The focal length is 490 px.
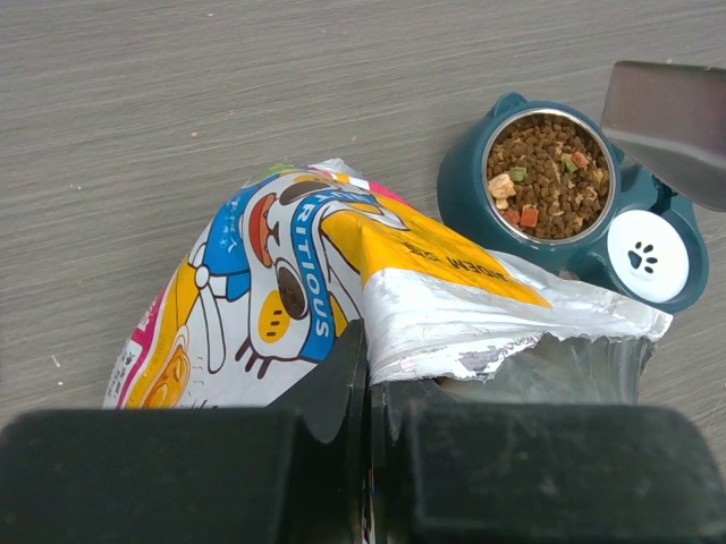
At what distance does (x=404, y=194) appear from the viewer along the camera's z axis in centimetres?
46.0

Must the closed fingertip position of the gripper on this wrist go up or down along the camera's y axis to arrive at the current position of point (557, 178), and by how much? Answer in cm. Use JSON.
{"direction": "up", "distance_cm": 9.8}

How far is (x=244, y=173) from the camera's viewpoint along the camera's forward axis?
1.454 feet

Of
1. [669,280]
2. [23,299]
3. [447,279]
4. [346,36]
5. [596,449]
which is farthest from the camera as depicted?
[346,36]

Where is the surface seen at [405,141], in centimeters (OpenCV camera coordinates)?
(4.2, -12.7, 47.5)

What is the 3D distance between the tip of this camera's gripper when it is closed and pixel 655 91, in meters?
0.29

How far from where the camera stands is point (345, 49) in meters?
0.49

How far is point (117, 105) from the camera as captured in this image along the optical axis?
0.44 metres

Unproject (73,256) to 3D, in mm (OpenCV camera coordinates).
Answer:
(-236, -12, 404)

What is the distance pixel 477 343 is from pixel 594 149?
0.38 meters

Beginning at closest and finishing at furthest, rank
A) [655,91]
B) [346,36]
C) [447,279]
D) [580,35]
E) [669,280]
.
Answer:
1. [447,279]
2. [655,91]
3. [669,280]
4. [346,36]
5. [580,35]

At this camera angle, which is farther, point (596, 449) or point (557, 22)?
point (557, 22)

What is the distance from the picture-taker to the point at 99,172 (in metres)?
0.42

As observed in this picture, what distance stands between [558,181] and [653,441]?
41.4 centimetres

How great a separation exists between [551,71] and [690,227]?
0.707 ft

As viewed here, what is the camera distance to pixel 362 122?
18.65 inches

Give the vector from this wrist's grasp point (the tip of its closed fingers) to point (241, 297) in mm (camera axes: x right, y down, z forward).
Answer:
(-48, -9, 40)

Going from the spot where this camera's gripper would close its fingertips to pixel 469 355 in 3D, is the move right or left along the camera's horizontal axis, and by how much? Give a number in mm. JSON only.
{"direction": "right", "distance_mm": 23}

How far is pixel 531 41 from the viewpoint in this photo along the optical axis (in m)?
0.53

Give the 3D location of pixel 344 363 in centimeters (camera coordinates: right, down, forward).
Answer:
(-0.4, 2.0, 10.7)

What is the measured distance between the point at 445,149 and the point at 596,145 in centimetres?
13.6

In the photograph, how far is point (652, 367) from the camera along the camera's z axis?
448mm

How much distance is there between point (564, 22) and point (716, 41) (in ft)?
0.65

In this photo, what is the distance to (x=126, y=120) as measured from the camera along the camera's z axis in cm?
44.1

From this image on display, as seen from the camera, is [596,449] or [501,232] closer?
[596,449]

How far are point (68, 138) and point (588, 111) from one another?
50.7 cm

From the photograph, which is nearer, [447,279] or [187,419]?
[187,419]
